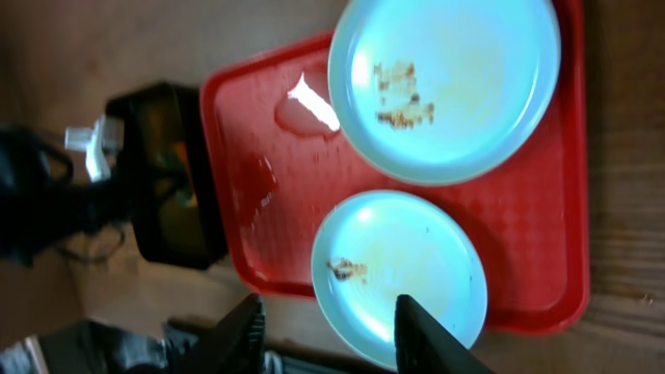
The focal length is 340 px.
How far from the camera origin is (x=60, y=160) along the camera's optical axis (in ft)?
1.246

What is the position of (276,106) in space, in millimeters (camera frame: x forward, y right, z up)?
(399, -62, 94)

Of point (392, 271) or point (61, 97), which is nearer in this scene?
point (392, 271)

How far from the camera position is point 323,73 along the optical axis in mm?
358

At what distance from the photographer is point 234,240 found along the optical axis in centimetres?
47.8

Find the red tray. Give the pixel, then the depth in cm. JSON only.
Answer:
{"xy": [281, 178], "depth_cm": 41.8}

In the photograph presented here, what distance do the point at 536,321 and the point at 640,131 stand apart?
173 millimetres

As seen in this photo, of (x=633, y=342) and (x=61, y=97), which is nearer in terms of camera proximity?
(x=633, y=342)

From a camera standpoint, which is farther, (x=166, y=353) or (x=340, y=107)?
(x=166, y=353)

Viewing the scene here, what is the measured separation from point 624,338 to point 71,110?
2.915 feet

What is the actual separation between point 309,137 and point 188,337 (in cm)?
42.1

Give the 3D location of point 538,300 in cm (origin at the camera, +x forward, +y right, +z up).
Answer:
(29.8, 18.7, -10.2)

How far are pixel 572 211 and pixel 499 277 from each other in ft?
0.285

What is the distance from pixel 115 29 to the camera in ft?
1.746

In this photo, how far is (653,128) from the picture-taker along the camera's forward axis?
23.8 centimetres

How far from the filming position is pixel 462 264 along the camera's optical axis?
0.315 meters

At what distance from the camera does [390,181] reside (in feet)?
1.132

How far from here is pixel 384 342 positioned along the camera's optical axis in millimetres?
370
